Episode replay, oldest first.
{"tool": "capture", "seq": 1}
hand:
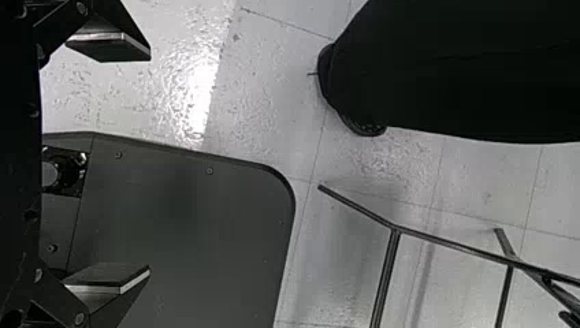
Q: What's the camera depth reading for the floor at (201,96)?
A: Around 684 mm
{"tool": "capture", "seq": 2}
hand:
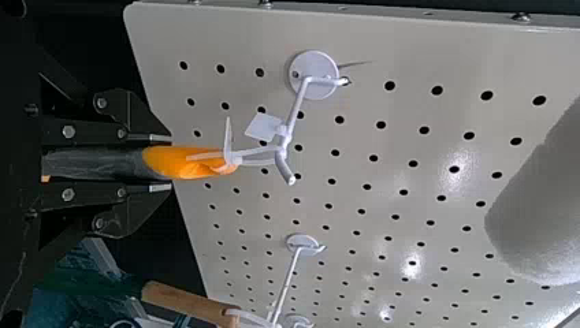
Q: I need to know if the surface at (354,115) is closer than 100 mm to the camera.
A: Nope
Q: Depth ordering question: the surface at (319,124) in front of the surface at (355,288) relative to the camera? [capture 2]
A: Yep
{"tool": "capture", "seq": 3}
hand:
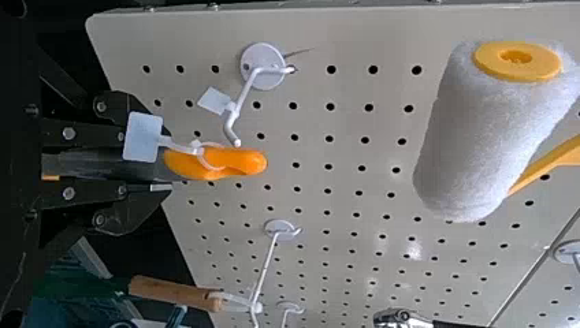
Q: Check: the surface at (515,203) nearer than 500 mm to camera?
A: Yep
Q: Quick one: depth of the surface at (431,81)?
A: Around 205 mm
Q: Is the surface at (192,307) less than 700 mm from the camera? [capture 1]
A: Yep
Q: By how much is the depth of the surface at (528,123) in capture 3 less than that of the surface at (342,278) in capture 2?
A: 228 mm
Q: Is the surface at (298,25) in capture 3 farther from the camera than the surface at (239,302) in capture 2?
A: Nope
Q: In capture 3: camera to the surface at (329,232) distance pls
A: Around 316 mm
